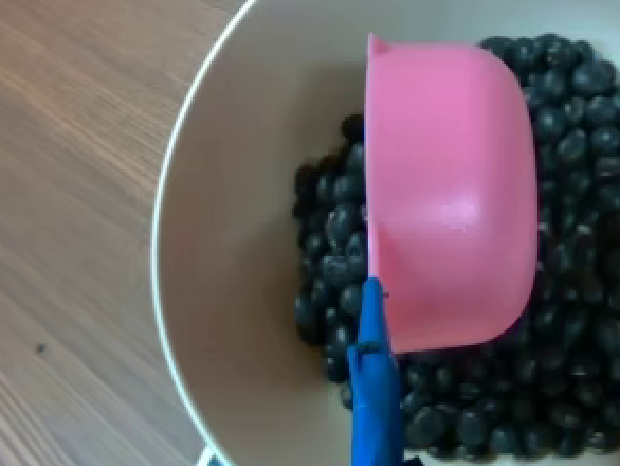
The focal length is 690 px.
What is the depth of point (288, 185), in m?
0.221
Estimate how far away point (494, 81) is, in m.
0.149
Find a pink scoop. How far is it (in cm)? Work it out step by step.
Location: (449, 155)
Edge pixels: (446, 45), (456, 345)
Size in the image = sqrt((456 - 446)^2 + (345 - 45)^2) = 300 px
Real size ≈ 6.7 cm
Depth = focal length * real size / size in the image = 690 * 6.7 / 300 = 15.4 cm
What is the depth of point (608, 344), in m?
0.180
